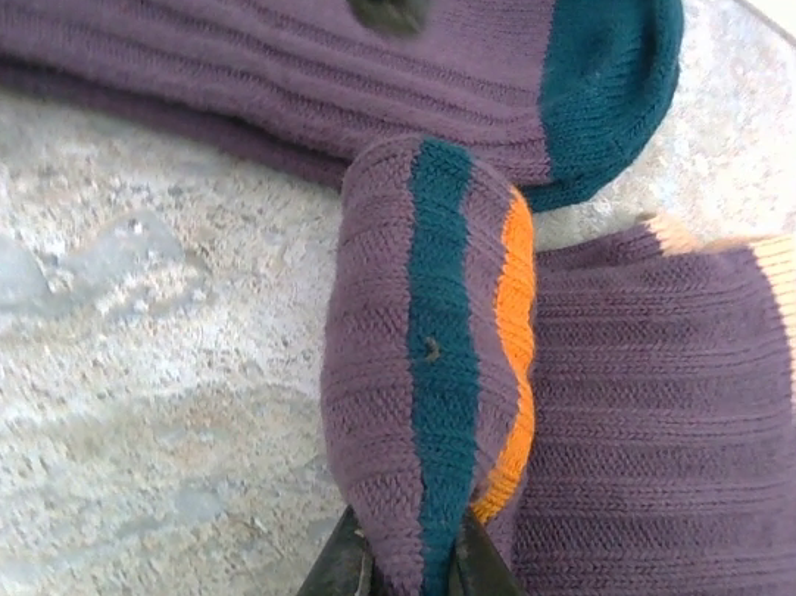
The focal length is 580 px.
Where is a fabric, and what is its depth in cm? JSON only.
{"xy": [543, 71], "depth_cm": 14.2}
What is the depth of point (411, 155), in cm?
9.3
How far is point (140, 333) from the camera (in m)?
0.112
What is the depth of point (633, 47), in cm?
11.9
